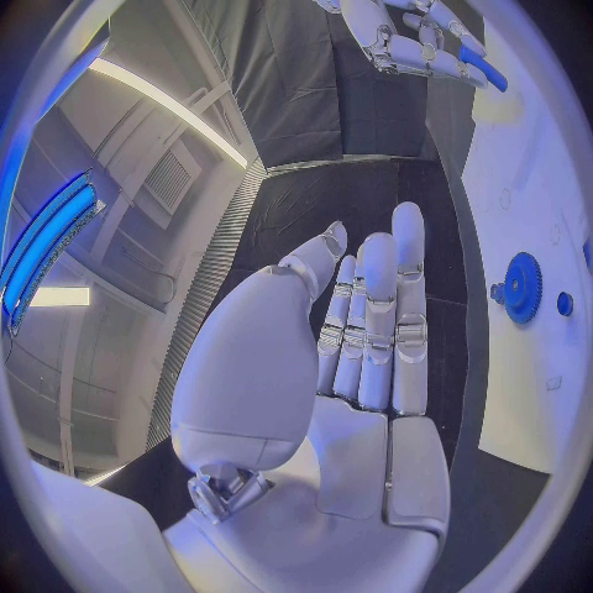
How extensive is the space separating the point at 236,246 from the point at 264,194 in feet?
1.201

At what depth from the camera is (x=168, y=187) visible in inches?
44.85

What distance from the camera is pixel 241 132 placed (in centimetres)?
157.7

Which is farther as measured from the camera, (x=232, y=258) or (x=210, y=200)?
(x=210, y=200)

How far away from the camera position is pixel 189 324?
1.005 metres

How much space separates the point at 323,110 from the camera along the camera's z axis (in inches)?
29.66

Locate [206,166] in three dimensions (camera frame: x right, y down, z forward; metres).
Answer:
(-1.003, -1.145, 1.438)

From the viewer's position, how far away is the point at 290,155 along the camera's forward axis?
100.3cm

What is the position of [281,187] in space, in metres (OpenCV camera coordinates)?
(-0.128, -0.616, 1.061)

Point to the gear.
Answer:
[523,288]

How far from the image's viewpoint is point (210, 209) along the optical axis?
1365 millimetres

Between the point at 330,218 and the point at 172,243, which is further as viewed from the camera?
the point at 172,243

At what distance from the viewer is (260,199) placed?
1.099m

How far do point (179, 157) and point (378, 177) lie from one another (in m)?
1.740

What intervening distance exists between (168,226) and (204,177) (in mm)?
575

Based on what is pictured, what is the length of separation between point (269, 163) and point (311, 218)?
54.8 cm

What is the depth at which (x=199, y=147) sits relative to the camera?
1321 mm

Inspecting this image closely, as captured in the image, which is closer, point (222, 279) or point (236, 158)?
point (222, 279)
